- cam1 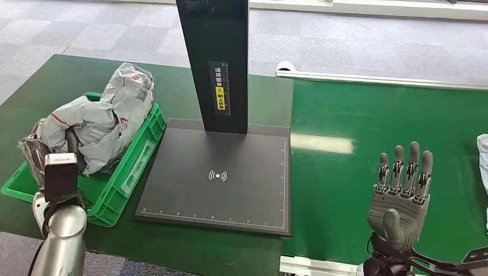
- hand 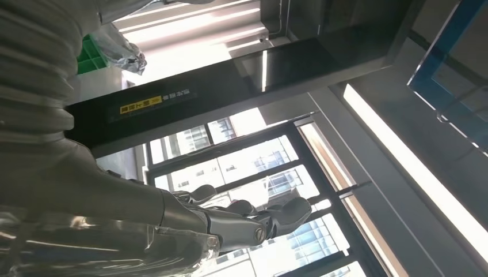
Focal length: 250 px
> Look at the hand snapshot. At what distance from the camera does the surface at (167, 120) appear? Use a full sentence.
The distance from the camera to the surface at (167, 120) is 50.1 cm.
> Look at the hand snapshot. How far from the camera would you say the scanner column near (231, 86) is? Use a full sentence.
Seen from the camera, the scanner column near (231, 86) lies at a depth of 54.1 cm.
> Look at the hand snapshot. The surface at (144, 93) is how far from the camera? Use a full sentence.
The camera sees the surface at (144, 93) at a depth of 54.5 cm.
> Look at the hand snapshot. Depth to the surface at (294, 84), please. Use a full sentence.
The picture puts the surface at (294, 84) at a depth of 53.2 cm.
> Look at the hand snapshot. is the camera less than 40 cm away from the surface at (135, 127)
no
